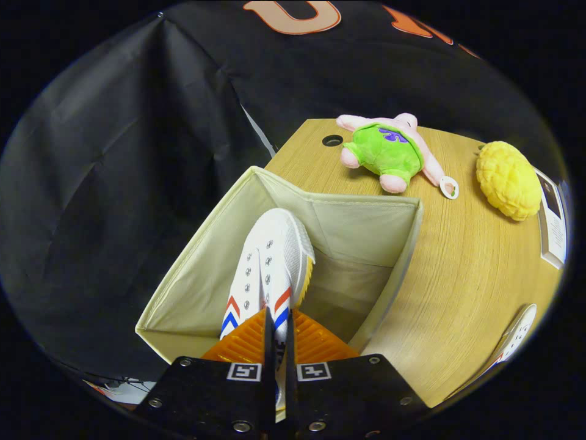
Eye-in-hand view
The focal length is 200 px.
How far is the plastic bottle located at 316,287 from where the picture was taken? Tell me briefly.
I can't find the plastic bottle in this picture.
What's the depth of the plush toy located at 387,150 in this frame? Tell me briefly.
About 30.1 cm from the camera.
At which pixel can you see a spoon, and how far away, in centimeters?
I can't see the spoon here.
